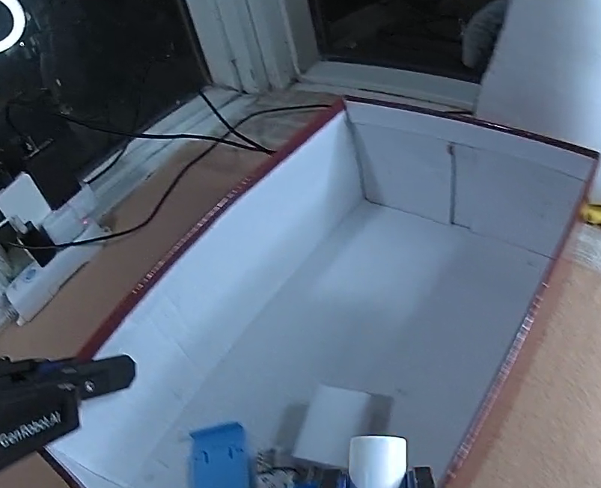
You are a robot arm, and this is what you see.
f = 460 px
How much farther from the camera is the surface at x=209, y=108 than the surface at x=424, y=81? approximately 9.3 centimeters
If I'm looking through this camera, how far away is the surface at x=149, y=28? approximately 54.3 centimeters
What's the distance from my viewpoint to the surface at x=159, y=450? approximately 27.3 centimeters
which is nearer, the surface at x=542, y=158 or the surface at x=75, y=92 the surface at x=542, y=158
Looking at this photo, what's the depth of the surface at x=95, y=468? approximately 23.5 centimeters
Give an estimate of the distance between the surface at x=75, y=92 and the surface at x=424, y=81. approximately 41.6 centimeters
